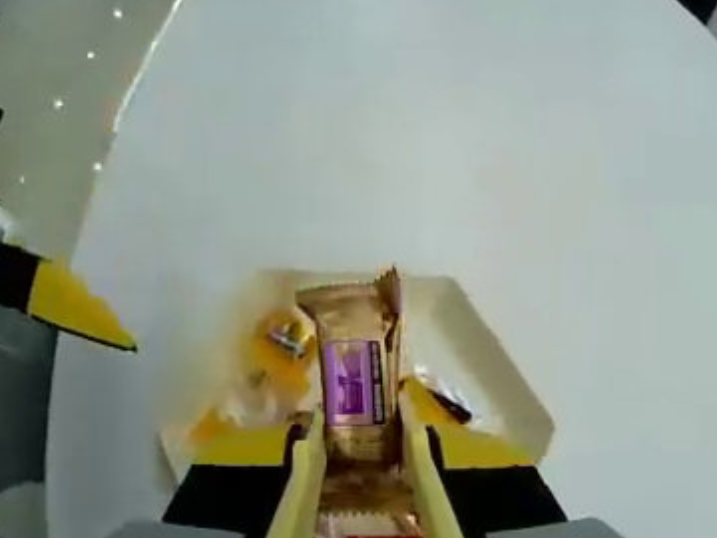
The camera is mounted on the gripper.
- What's the camera depth reading for the tray at pixel (504, 369)? Tell me briefly.
- Roughly 235 millimeters.
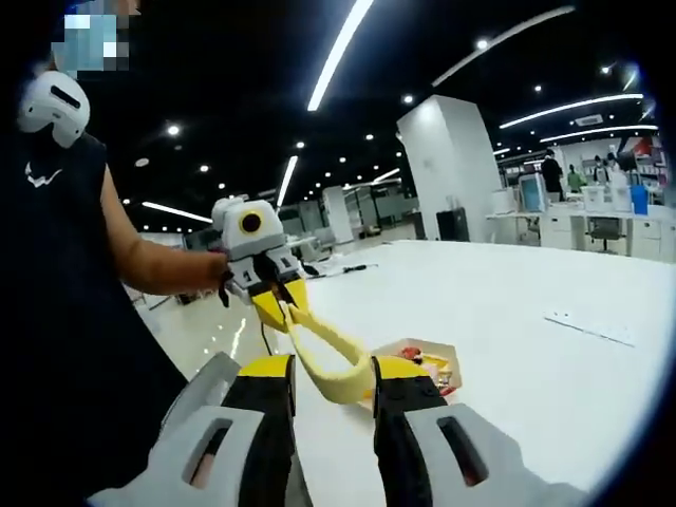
- What's the camera depth reading for the spot at pixel (485, 136)? Tell me briefly.
- Roughly 2416 millimeters.
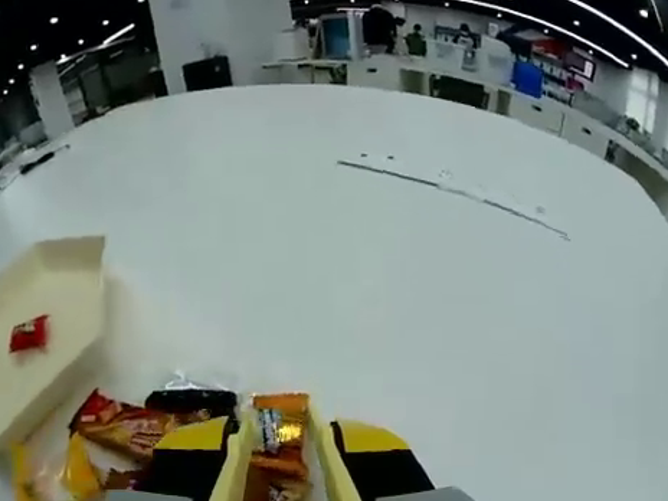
- What's the camera depth reading for the tray at pixel (61, 304)? Tell me briefly.
- Roughly 173 millimeters.
